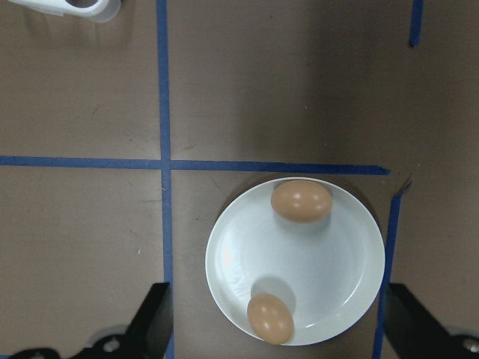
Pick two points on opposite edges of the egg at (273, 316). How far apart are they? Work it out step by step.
Physical size ≈ 4.1 cm
Edge pixels: (253, 328), (287, 309)
Apparent size = sqrt((287 - 253)^2 + (328 - 309)^2) = 39 px
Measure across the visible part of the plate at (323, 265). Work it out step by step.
Physical size ≈ 18.3 cm
Edge pixels: (209, 240), (381, 281)
Apparent size = sqrt((381 - 209)^2 + (281 - 240)^2) = 177 px
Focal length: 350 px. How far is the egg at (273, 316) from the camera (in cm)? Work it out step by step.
Distance from the camera = focal length * physical size / apparent size = 350 * 4.1 / 39 = 36.8 cm
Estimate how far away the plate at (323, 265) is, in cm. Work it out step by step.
Distance from the camera = focal length * physical size / apparent size = 350 * 18.3 / 177 = 36.2 cm
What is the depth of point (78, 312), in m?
0.387
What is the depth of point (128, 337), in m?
0.103
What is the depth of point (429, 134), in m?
0.345
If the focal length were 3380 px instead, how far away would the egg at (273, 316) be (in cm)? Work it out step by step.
Distance from the camera = focal length * physical size / apparent size = 3380 * 4.1 / 39 = 355.3 cm
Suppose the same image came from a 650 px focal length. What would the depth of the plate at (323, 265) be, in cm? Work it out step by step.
Distance from the camera = focal length * physical size / apparent size = 650 * 18.3 / 177 = 67.2 cm
